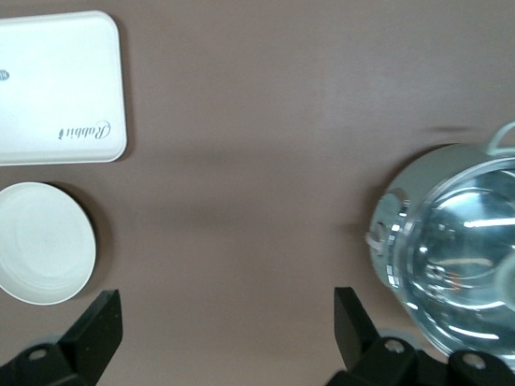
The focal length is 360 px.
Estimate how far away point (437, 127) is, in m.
0.489
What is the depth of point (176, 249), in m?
0.558
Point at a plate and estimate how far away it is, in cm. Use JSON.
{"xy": [36, 232], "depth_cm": 58.5}
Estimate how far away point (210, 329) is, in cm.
56.5
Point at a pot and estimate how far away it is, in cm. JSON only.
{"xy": [458, 235], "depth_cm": 46.1}
